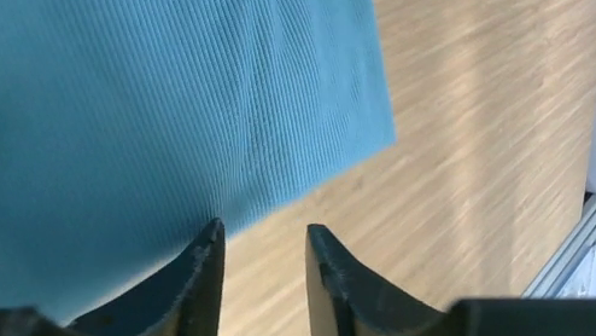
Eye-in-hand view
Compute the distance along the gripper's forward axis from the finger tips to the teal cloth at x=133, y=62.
~2.6cm.
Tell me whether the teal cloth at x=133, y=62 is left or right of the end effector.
Left.
